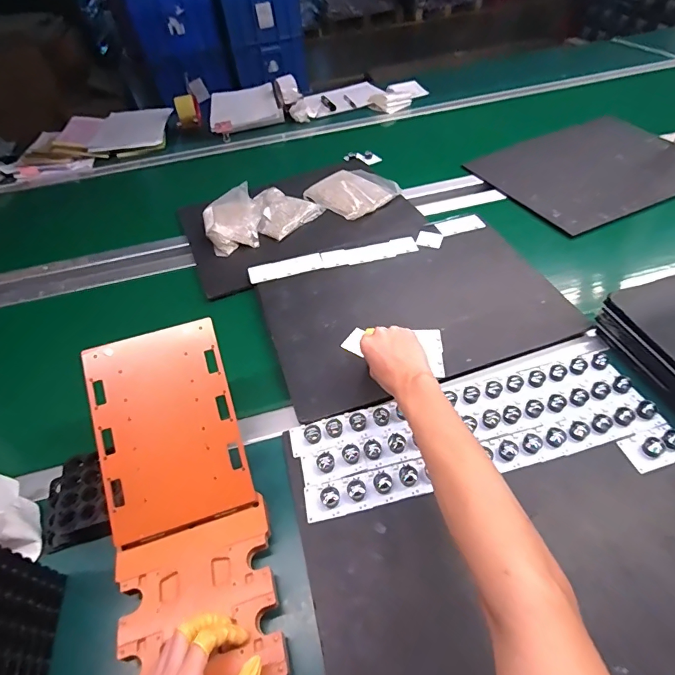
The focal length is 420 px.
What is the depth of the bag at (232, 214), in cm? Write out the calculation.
Edge pixels: (229, 190), (257, 247)
True size: about 13.9 cm
Size in pixels = sqrt((257 - 229)^2 + (247 - 190)^2) = 64 px
Depth = focal length * true size / size in pixels = 420 * 13.9 / 64 = 91.2 cm
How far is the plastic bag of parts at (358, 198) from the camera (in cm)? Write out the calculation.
Edge pixels: (304, 197), (401, 191)
True size: about 22.8 cm
Size in pixels = sqrt((401 - 304)^2 + (197 - 191)^2) = 97 px
Depth = focal length * true size / size in pixels = 420 * 22.8 / 97 = 98.7 cm
